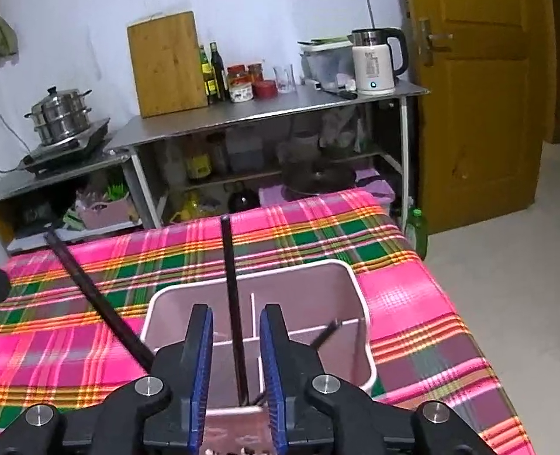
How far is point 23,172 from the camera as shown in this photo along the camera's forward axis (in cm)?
126.5

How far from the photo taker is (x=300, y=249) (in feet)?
1.73

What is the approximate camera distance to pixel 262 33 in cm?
144.1

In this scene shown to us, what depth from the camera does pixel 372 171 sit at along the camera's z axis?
5.097 feet

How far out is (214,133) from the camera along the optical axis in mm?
1525

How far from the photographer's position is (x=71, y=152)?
114.1 cm

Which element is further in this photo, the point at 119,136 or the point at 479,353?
the point at 119,136

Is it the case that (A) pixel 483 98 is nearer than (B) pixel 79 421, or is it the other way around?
(B) pixel 79 421

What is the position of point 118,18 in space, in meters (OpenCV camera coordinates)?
(-0.697, -0.952, 1.302)

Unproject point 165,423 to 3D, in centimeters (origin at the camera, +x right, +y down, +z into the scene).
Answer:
(-2.4, 4.3, 6.7)

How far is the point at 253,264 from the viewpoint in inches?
19.98

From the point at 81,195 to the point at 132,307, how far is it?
103.4cm

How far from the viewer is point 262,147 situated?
1578 millimetres

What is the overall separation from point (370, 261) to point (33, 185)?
125.0cm

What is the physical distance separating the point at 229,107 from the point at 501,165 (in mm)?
1333

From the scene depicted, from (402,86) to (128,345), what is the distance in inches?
52.62

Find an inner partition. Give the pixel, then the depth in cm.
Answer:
(349,322), 23.5 cm

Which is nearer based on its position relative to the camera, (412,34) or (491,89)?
(412,34)
